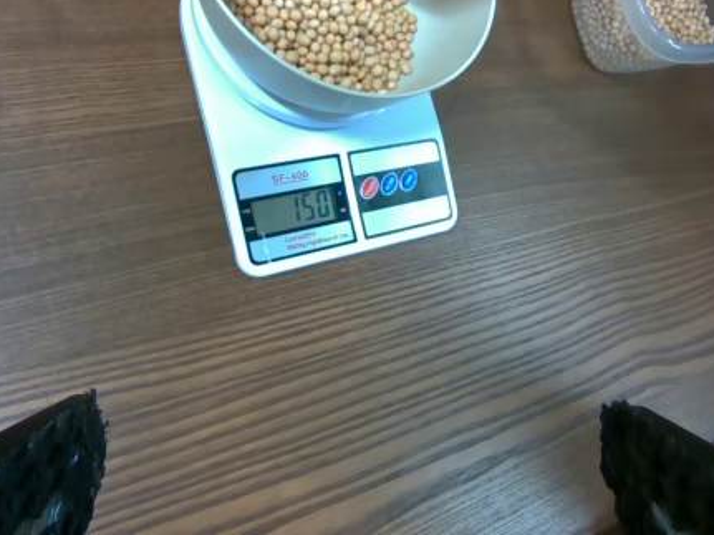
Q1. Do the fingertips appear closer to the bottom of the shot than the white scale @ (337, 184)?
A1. Yes.

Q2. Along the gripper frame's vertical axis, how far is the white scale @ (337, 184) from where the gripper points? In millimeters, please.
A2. 43 millimeters down.

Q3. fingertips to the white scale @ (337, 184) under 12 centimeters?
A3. No.

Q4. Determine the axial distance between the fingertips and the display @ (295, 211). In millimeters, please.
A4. 220 millimeters.

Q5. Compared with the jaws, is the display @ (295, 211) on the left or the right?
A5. Left.

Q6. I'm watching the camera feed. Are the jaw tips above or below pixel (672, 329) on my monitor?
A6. Below.

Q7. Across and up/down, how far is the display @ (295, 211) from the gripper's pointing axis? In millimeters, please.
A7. 41 millimeters left, 53 millimeters down.

